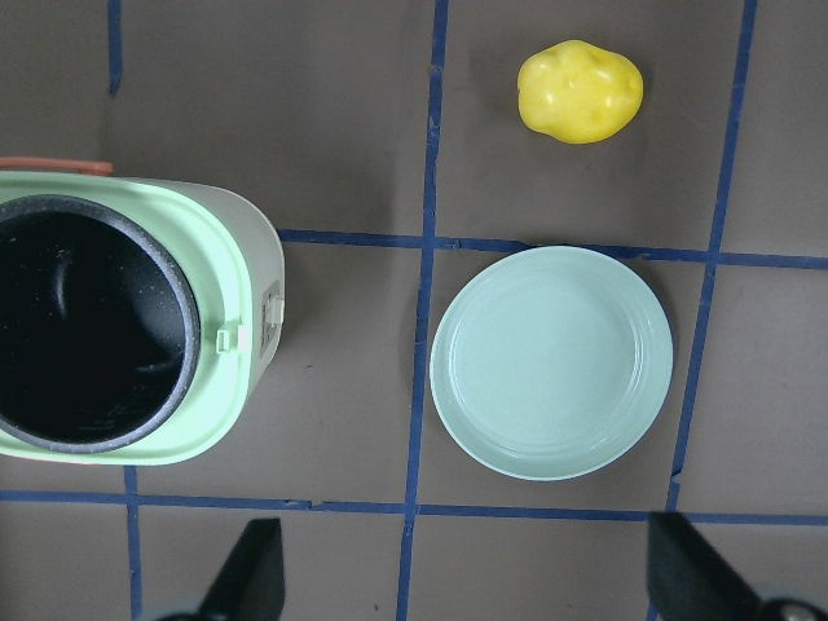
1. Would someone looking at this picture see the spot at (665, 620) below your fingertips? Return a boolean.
True
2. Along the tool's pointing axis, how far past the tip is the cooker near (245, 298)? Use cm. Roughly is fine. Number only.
17
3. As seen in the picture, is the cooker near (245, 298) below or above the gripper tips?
Above
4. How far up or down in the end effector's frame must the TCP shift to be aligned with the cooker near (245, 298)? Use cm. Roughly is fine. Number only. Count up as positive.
5
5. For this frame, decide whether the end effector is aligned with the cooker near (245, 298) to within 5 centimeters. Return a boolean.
False
